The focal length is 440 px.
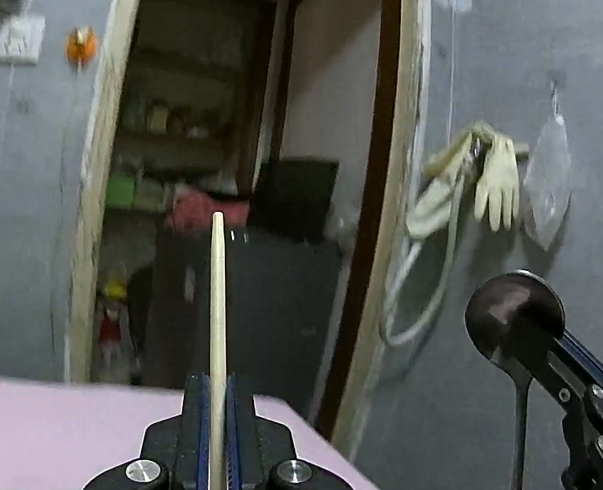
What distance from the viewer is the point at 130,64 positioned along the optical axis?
6.174ft

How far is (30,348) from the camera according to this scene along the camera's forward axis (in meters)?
0.688

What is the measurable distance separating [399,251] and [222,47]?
158.7 centimetres

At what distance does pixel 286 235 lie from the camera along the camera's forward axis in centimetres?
160.3

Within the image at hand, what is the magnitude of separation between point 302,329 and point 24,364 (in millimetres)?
918

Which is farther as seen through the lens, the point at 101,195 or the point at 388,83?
the point at 388,83

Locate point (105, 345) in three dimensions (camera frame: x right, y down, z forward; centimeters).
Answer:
(-79.6, 41.4, 162.3)

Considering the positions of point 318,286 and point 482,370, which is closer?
point 482,370

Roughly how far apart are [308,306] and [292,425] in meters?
0.921

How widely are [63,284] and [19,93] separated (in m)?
0.366

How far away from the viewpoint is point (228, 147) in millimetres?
2166

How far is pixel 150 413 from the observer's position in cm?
44.3

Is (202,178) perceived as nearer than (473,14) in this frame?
No

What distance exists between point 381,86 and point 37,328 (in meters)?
1.026

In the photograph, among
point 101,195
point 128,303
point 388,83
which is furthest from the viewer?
point 128,303

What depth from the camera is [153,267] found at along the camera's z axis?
5.318ft

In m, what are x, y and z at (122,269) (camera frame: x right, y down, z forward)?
(-0.857, 0.112, 1.968)

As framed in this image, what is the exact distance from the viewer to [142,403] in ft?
1.510

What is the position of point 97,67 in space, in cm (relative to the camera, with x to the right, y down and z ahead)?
(-35.5, -33.4, 68.5)

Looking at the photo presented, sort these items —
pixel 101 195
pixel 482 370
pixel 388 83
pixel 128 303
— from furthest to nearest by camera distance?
1. pixel 128 303
2. pixel 388 83
3. pixel 482 370
4. pixel 101 195

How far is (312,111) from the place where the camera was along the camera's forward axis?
1796 mm

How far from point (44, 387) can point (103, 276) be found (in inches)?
64.30

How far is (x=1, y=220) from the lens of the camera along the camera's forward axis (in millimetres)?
632
